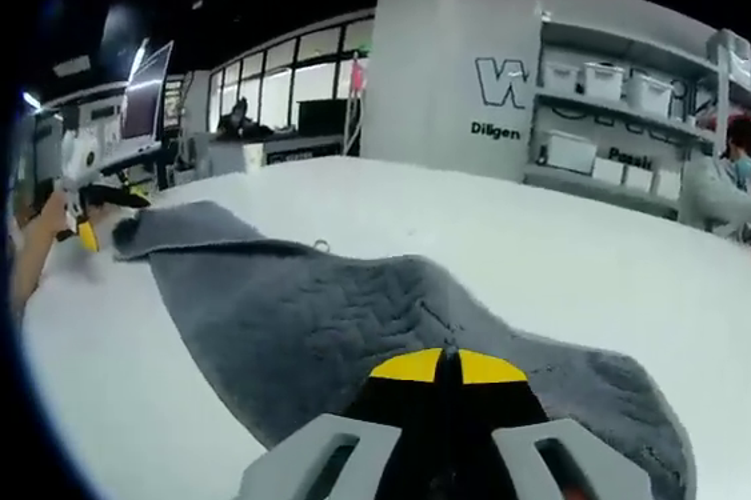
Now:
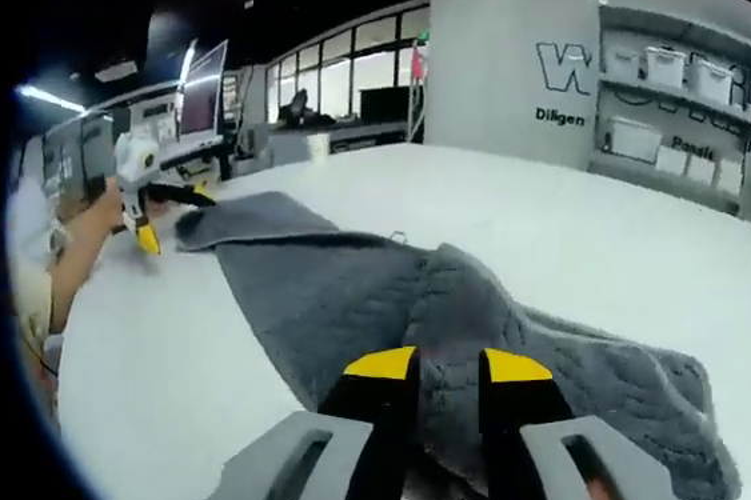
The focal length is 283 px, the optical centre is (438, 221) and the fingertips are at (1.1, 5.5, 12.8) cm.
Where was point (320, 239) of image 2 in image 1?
[247, 247]
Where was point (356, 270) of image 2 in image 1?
[279, 278]
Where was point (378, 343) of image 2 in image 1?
[300, 349]
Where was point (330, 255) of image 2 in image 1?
[255, 263]
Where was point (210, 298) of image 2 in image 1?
[143, 306]
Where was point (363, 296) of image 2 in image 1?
[286, 303]
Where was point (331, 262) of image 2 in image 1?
[256, 270]
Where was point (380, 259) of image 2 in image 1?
[303, 267]
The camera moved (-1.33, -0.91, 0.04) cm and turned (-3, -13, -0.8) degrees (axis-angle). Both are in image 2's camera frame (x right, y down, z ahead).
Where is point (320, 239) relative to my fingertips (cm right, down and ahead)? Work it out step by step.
Same point in image 1: (247, 247)
Lens distortion: too large to triangulate
Estimated depth: about 31.4 cm
Right of the camera: about -14.0 cm
Down from the camera: about 2.1 cm
From the fingertips = (right, down, depth) - fingertips = (-14.0, 2.1, 31.4) - (1.1, 5.5, 12.8) = (-15.1, -3.4, 18.6) cm
Would the fingertips close on that exact spot? no
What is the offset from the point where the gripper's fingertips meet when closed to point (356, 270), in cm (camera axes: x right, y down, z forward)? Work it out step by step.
Same point in image 1: (279, 278)
Lens distortion: too large to triangulate
Estimated depth: about 26.7 cm
Right of the camera: about -8.1 cm
Down from the camera: about 4.7 cm
From the fingertips = (right, down, depth) - fingertips = (-8.1, 4.7, 26.7) - (1.1, 5.5, 12.8) = (-9.2, -0.8, 13.9) cm
Would the fingertips close on that exact spot? no
